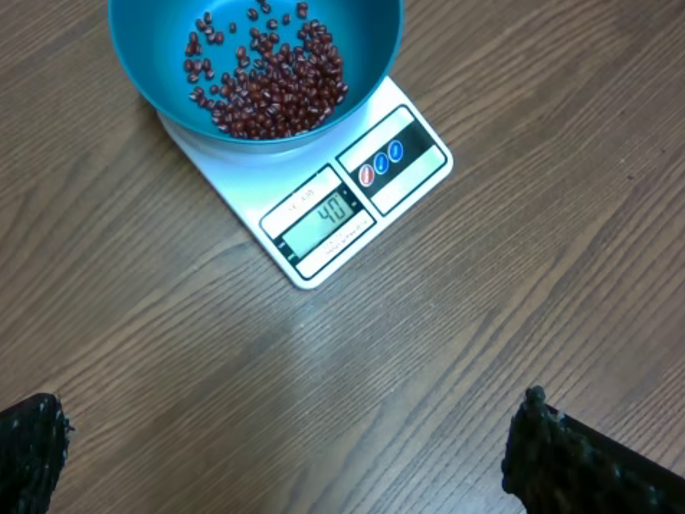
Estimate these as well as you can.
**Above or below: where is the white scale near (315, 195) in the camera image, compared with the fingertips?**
above

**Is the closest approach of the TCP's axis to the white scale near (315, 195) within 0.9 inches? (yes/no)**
no

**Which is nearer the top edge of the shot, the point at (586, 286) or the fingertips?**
the point at (586, 286)

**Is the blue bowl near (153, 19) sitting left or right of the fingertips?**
left

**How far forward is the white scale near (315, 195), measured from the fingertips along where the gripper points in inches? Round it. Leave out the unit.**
10

